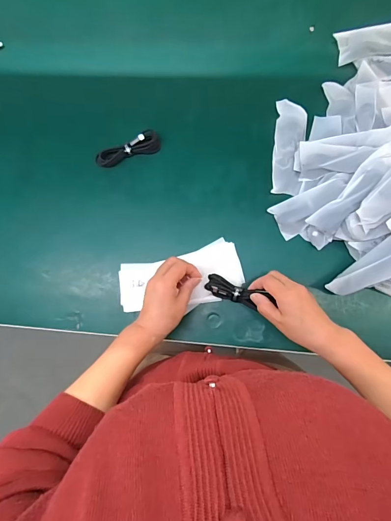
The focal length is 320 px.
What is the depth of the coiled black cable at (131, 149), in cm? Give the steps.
Opposite edges: (98, 166), (160, 137)
Physical span ≈ 11.7 cm
Span in pixels = √((160 - 98)² + (166 - 137)²) = 68 px
Depth = focal length × physical span / span in pixels = 320 × 11.7 / 68 = 55.1 cm
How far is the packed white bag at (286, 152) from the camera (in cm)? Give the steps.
Opposite edges: (291, 101), (284, 194)
Physical span ≈ 15.2 cm
Span in pixels = √((291 - 284)² + (194 - 101)²) = 93 px
Depth = focal length × physical span / span in pixels = 320 × 15.2 / 93 = 52.3 cm
